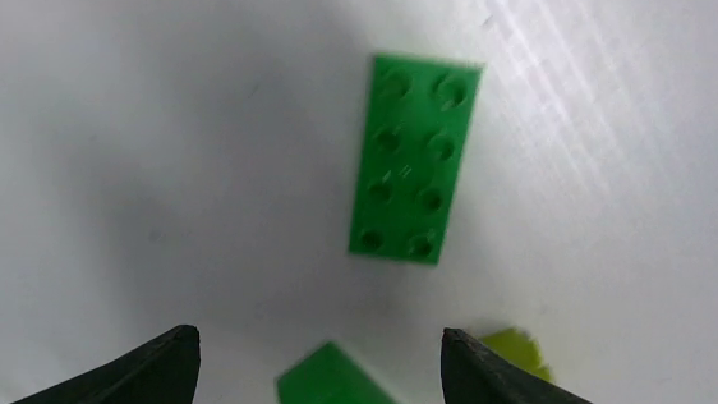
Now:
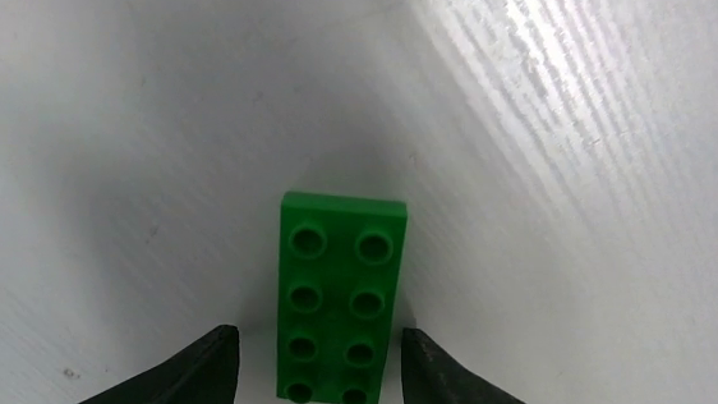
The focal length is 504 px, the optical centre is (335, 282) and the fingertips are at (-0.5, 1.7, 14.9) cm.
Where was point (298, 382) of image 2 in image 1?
[370, 230]
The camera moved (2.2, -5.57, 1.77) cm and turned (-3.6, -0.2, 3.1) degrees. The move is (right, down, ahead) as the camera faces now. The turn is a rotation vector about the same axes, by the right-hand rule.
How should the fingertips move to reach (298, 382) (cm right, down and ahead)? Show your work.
Match in image 1: (370, 230)
Lens distortion: small
Without the rotation = (370, 230) rotated by (3.6, 0.2, -3.1) degrees = (368, 196)
Parallax in y = 196 - 382 = -186 px
Pixels from centre = 196 - 282 = -86 px
Depth = (focal length * move down - pixels from centre * move ahead) / parallax = (504 * (-5.57) - (-86) * 1.77) / (-186) = (-2807.28 - (-152.22)) / (-186) = -2655.06 / (-186) = 14.3 cm
Right of the camera = (x - centre x) * depth / focal length = (298 - 335) * 14.3 / 504 = -1.0 cm
Down from the camera = (y - centre y) * depth / focal length = (382 - 282) * 14.3 / 504 = 2.8 cm
From the fingertips = (right, down, depth) - fingertips = (-1.0, 2.8, 14.3) - (-0.5, 1.7, 14.9) = (-0.5, 1.1, -0.6) cm
If I closed now, would that point be between the fingertips? yes
